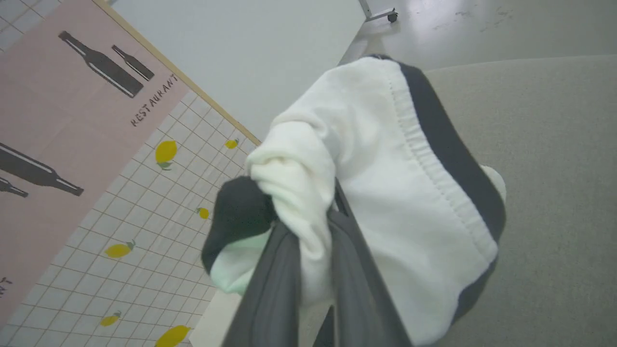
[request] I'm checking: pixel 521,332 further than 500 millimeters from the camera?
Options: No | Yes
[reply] No
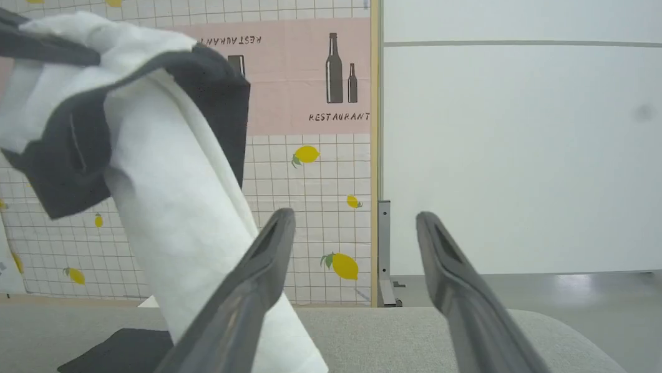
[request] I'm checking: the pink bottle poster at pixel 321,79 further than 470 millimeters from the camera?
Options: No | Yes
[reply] Yes
